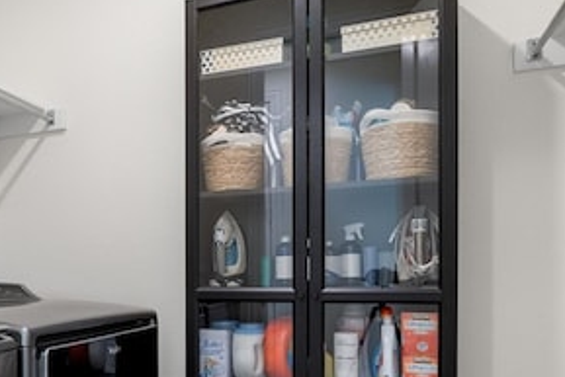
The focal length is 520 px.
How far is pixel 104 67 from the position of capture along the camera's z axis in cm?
217

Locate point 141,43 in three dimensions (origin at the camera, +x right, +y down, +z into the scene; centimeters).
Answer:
(-59, -58, 215)

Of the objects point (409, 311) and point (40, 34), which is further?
point (40, 34)

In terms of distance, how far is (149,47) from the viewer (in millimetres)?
2144

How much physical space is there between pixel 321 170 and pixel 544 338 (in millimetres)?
832

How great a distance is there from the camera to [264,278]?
1792 millimetres

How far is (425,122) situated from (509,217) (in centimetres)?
41

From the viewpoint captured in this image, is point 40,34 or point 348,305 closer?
point 348,305

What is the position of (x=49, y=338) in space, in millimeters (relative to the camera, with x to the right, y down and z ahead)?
(-567, 365, 1156)

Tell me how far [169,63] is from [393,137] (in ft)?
3.09

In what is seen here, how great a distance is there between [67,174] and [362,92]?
3.95 ft

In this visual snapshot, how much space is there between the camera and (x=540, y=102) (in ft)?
6.04

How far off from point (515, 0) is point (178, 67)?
1109 mm

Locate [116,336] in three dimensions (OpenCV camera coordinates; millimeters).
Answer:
(-494, 441, 1452)

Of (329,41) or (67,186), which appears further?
(67,186)

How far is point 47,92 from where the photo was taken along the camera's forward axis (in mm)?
2205

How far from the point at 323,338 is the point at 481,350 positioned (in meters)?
0.51

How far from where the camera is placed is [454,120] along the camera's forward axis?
5.24 ft

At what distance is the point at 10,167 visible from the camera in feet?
7.15

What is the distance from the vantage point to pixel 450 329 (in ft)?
5.01

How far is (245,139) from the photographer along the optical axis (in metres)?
1.81
